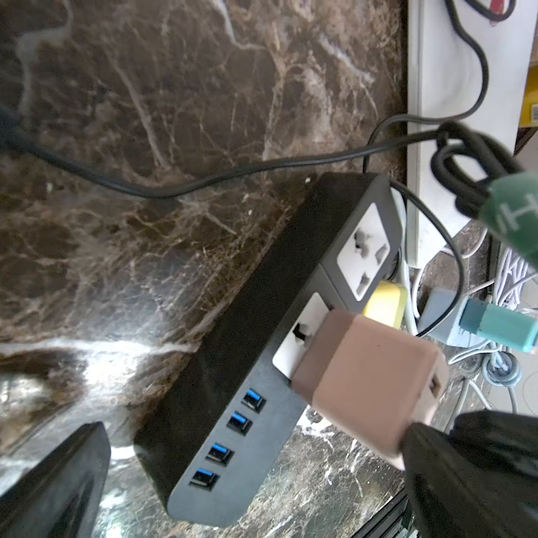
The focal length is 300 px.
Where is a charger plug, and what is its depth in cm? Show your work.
Location: (370, 374)
Edges: (340, 428), (401, 332)
Apparent span = √((401 − 340)² + (428 − 332)²) = 114 px
True span ≈ 4.0 cm
Depth = focal length × true span ÷ apparent span = 300 × 4.0 ÷ 114 = 10.5 cm
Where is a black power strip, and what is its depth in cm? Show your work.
Location: (215, 434)
Edges: (167, 511), (371, 174)
Apparent span = √((371 − 167)² + (511 − 174)²) = 394 px
True span ≈ 14.9 cm
Depth = focal length × true span ÷ apparent span = 300 × 14.9 ÷ 394 = 11.3 cm
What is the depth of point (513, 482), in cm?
7.2
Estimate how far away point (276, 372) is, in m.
0.122
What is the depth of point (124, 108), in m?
0.094
